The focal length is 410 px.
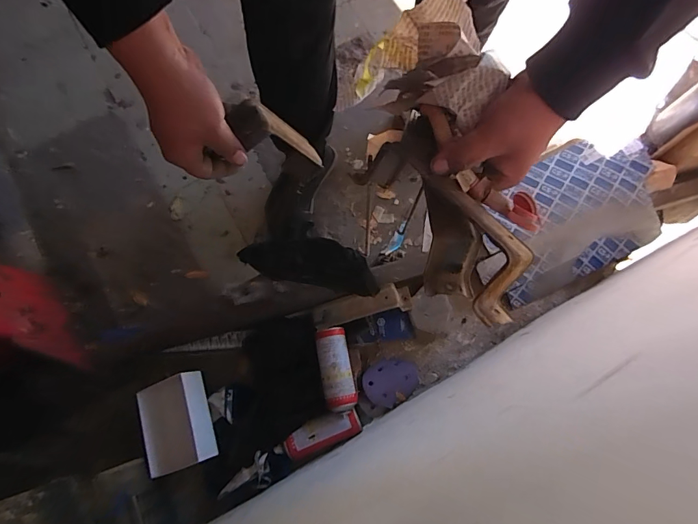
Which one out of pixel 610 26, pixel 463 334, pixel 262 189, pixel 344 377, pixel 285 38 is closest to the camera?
pixel 610 26

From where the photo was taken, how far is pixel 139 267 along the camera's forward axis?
0.980 m

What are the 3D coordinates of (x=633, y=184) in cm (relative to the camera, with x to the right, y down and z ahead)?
(64.3, -17.4, 93.3)

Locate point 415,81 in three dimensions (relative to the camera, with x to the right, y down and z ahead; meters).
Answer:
(0.077, -0.208, 0.476)

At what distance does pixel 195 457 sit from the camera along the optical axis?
0.786 m

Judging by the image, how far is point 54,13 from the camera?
1.149 metres

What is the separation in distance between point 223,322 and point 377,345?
35.7cm

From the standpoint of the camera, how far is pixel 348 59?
1150 millimetres

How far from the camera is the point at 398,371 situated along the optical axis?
0.901 meters

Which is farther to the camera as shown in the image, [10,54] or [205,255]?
[10,54]

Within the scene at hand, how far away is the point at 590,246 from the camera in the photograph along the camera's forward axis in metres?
0.935

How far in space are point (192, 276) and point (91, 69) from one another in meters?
0.673

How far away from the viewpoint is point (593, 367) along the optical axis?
39.2 centimetres

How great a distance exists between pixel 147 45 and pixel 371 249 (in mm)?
695

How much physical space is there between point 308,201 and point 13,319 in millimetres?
633

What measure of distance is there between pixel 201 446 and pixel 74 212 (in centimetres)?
64.5

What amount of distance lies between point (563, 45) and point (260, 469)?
2.740 feet

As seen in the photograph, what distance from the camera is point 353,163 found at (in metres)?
1.051

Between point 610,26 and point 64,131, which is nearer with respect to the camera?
point 610,26

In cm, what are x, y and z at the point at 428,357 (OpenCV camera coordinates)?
(17.6, 21.1, 91.6)

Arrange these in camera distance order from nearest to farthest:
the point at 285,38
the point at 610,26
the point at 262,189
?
1. the point at 610,26
2. the point at 285,38
3. the point at 262,189

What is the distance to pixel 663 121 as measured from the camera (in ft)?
3.285

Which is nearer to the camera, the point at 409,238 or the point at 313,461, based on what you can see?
the point at 313,461
